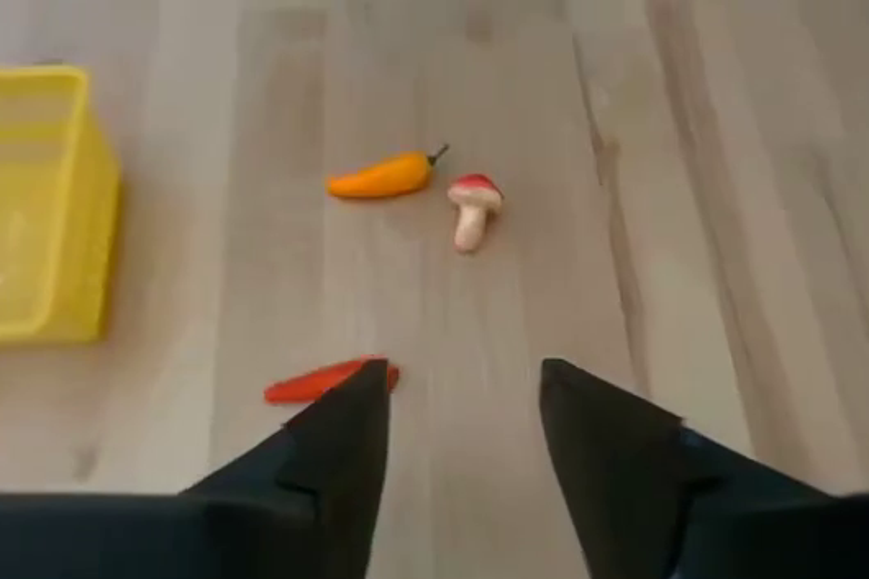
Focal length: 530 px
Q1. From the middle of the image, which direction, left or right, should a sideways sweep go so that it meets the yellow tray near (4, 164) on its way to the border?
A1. left

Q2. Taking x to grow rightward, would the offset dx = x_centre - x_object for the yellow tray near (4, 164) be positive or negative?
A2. positive

